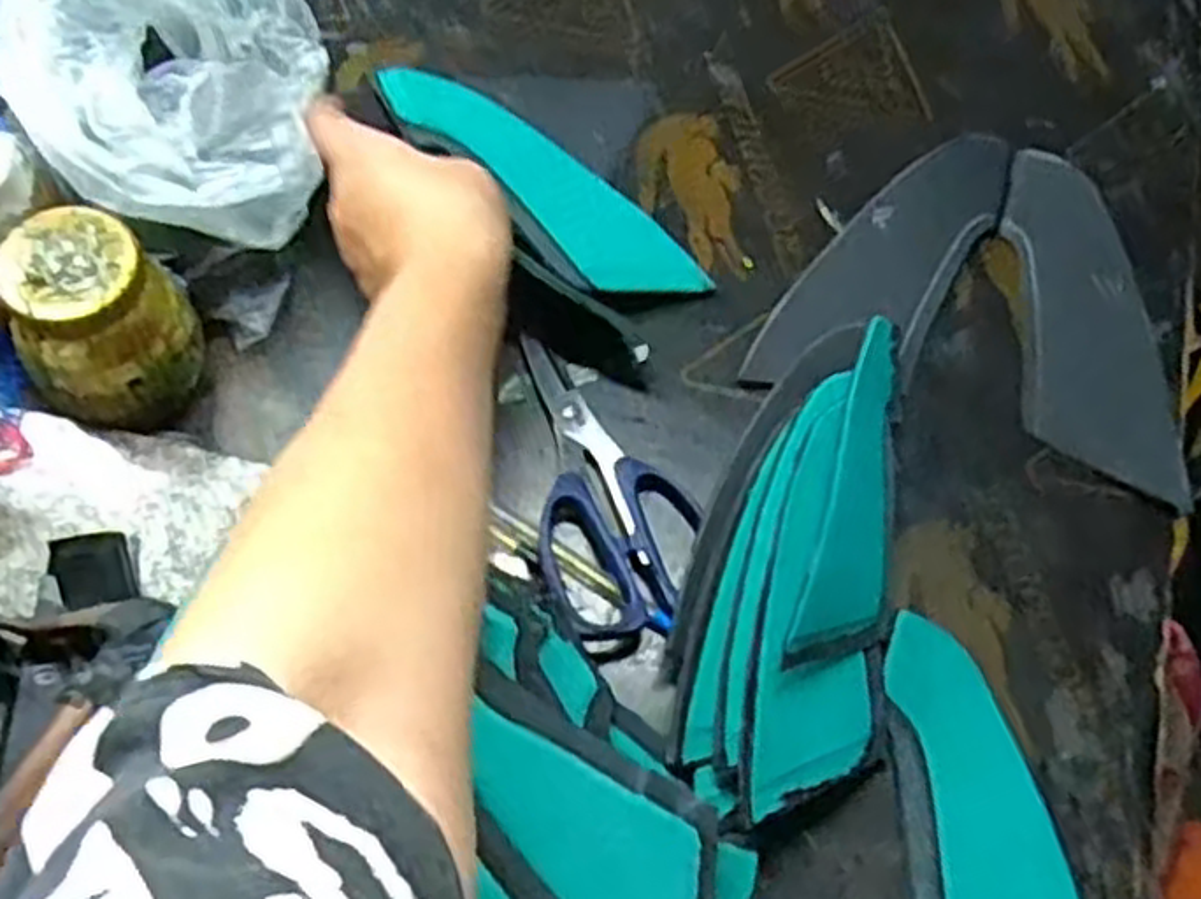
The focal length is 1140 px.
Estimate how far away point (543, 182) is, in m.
0.57
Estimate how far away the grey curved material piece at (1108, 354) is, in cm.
57.1
